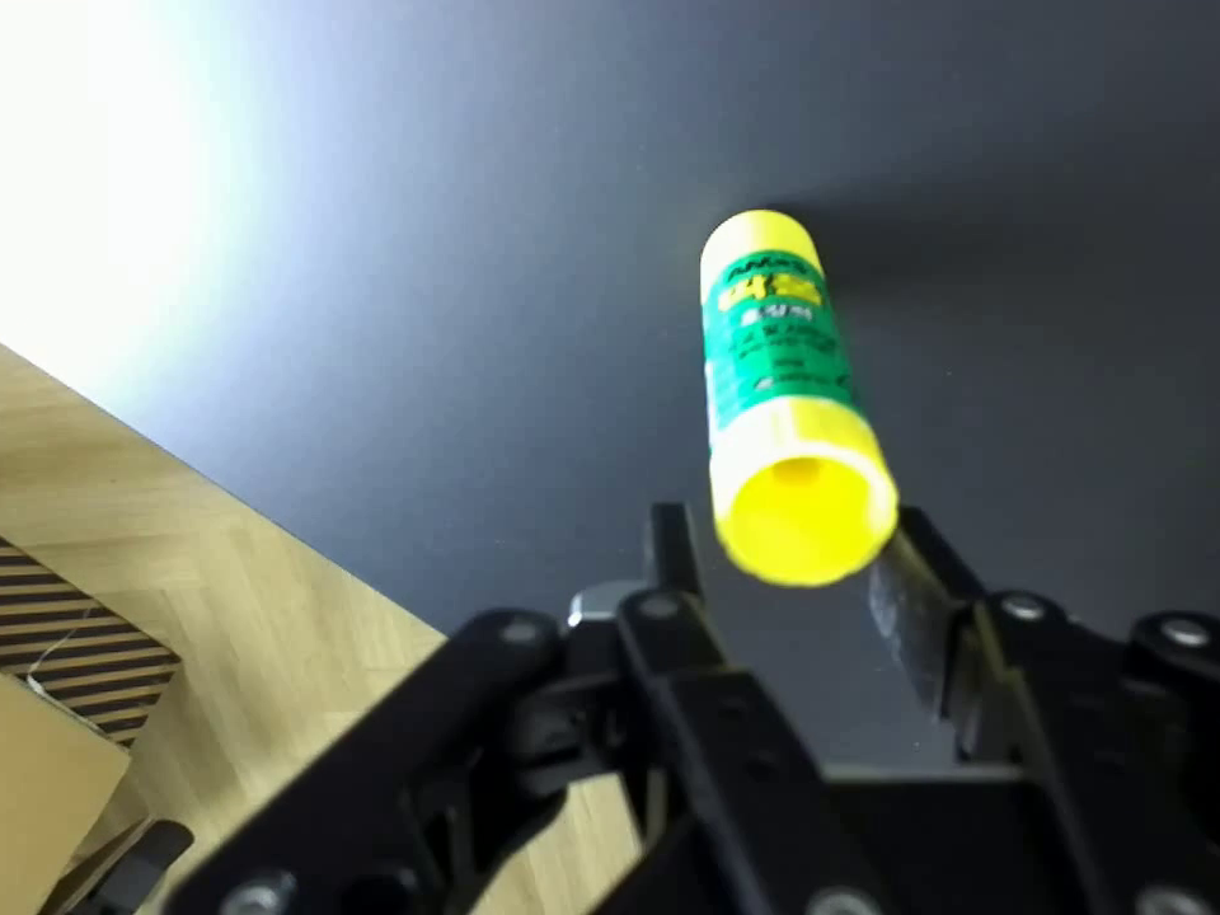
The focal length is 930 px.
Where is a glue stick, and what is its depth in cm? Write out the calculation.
Location: (805, 497)
Endpoints: (710, 423), (851, 376)
Apparent size = √((851 − 710)² + (423 − 376)²) = 149 px
Physical size ≈ 2.8 cm
Distance from the camera = focal length × physical size / apparent size = 930 × 2.8 / 149 = 17.5 cm
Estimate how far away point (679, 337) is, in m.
0.273
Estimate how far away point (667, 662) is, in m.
0.112
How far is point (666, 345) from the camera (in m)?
0.275
